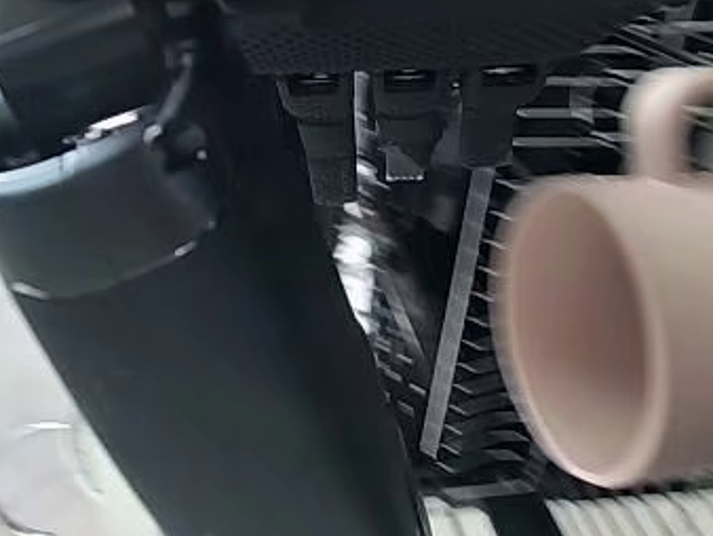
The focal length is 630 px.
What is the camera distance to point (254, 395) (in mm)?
65

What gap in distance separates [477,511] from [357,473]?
0.454 metres

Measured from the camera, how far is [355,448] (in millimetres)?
75

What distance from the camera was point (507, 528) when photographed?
0.486 m

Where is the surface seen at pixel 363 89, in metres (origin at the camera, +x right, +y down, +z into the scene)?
(0.002, -0.047, 0.166)

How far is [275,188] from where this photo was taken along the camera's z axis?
2.46 inches

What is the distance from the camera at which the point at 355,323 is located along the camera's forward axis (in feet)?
0.253

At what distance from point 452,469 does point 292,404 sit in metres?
0.418

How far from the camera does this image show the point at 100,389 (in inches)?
2.46

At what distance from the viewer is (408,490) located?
8.7 cm

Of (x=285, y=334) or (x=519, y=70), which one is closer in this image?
(x=285, y=334)

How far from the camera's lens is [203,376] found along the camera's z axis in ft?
0.206

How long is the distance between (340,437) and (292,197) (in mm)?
28

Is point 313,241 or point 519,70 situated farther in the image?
point 519,70

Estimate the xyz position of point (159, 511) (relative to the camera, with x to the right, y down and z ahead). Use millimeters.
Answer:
(-23, 28, 73)

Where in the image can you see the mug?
(709, 307)

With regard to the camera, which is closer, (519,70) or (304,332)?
(304,332)
